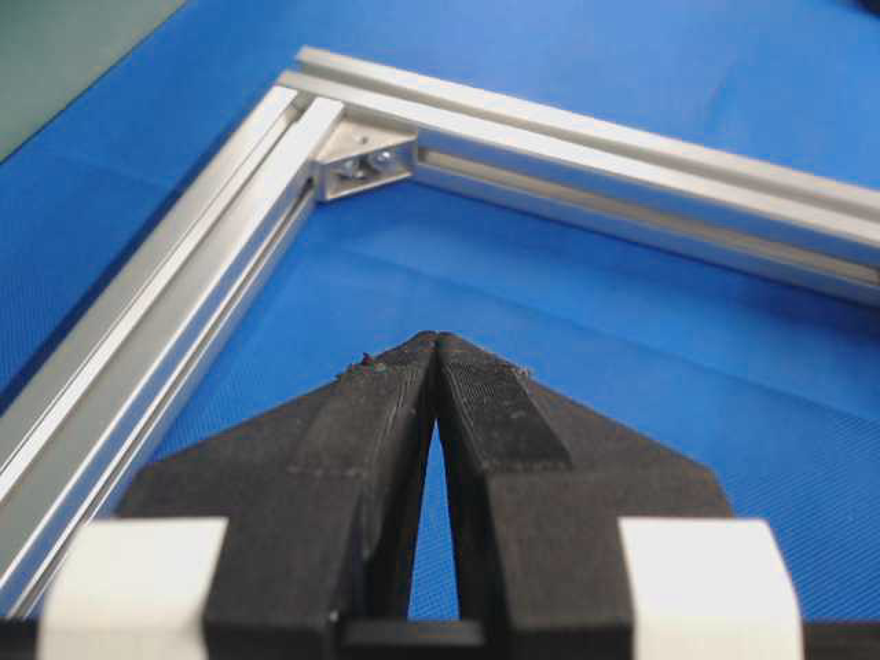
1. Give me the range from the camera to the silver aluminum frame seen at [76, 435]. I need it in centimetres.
21.7
